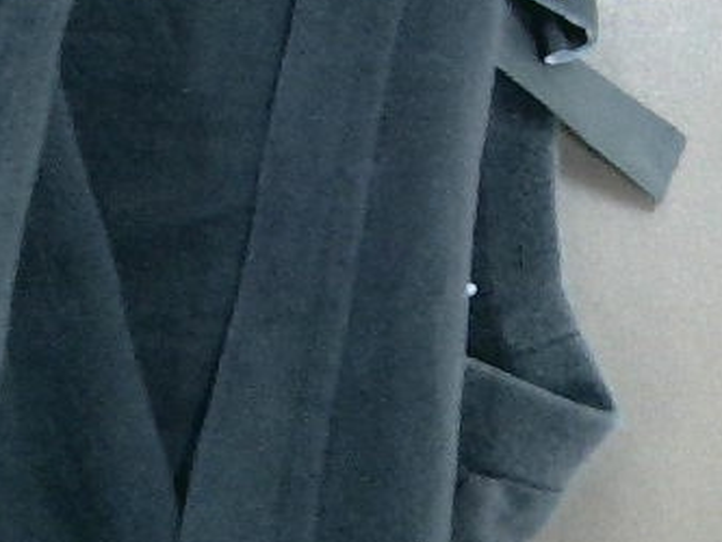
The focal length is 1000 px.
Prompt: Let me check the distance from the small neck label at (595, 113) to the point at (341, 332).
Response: That's roughly 2.7 inches.

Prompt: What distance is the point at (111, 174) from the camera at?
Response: 6.6 inches.

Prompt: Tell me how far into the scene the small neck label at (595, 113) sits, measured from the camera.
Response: I'd estimate 7.6 inches.

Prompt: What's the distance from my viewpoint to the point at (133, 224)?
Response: The camera is 6.6 inches from the point at (133, 224).

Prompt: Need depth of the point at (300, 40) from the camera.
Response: It's about 7.0 inches away.

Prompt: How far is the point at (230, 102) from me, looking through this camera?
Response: 6.8 inches, roughly.

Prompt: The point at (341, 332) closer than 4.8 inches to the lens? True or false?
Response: False

